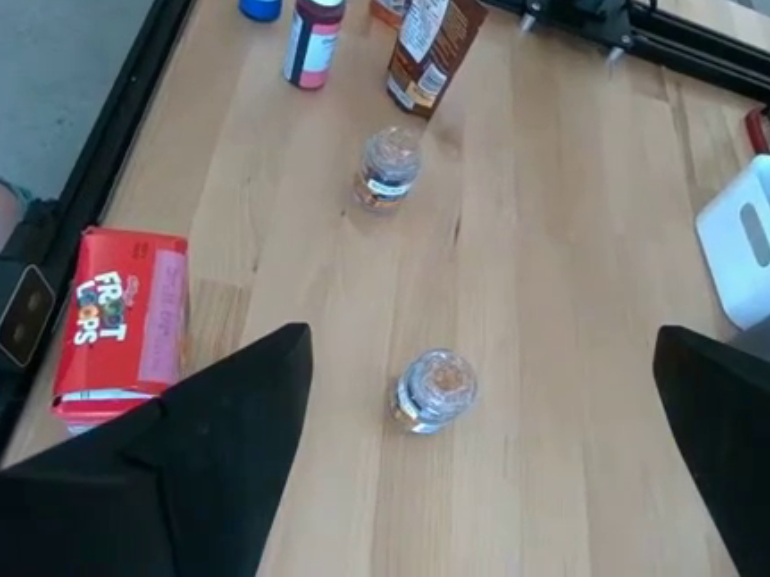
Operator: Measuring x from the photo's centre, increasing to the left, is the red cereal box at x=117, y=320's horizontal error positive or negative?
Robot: Positive.
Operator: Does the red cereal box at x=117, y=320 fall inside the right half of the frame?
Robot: No.
